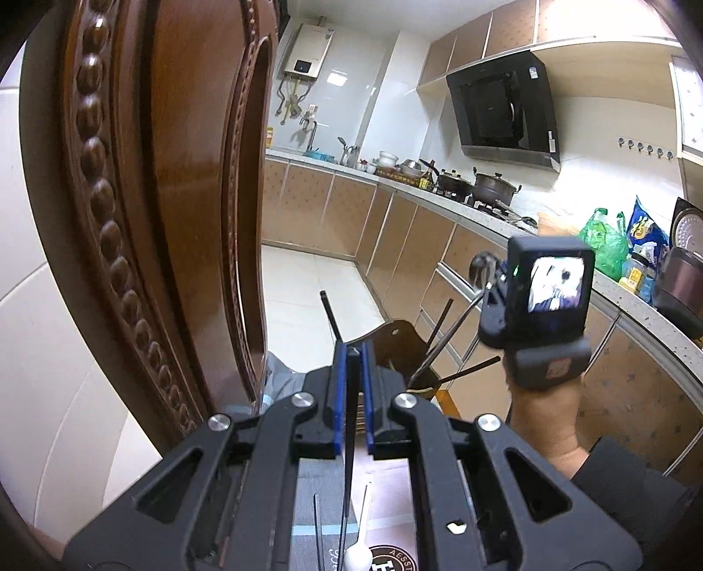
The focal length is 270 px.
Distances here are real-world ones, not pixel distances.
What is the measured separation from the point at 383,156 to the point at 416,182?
38.2 centimetres

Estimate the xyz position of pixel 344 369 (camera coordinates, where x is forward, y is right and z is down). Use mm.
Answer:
(95, -3, 33)

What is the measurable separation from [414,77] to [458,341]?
2288 millimetres

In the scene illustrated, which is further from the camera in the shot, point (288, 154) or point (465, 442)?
point (288, 154)

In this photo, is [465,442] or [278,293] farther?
[278,293]

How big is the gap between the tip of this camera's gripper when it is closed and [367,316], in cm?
152.5

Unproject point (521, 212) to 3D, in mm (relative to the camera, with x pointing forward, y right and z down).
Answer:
(1333, 987, -389)

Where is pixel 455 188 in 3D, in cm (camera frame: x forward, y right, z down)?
(157.4, 65.3, -57.4)

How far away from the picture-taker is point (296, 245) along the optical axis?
2.266 meters

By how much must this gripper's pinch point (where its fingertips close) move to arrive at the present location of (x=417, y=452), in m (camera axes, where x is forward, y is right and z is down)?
(-0.072, 0.017, 0.011)

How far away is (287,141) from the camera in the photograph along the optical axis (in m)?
2.292

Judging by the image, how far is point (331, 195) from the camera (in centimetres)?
212.3

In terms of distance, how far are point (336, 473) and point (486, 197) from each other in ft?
4.545

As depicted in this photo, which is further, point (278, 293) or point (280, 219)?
point (280, 219)

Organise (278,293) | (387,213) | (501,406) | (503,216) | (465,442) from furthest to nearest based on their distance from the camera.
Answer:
(387,213), (278,293), (503,216), (501,406), (465,442)

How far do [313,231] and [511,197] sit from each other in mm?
1557

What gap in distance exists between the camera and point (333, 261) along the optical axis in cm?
229.5

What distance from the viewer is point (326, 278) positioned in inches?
77.47

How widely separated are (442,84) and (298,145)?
1417mm

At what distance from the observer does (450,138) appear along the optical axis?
6.711 feet

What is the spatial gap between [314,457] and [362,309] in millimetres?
1629

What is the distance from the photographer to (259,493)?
0.042m

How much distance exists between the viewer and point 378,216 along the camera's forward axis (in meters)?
2.022

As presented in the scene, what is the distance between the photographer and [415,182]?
6.514 feet

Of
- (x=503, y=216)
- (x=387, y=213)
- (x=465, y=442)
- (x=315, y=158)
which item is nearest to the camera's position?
(x=465, y=442)

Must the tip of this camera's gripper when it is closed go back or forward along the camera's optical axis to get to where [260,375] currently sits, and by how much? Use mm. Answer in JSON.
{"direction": "forward", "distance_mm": 213}

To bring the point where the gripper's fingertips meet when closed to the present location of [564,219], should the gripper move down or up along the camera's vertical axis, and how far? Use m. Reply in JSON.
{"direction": "up", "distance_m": 0.337}
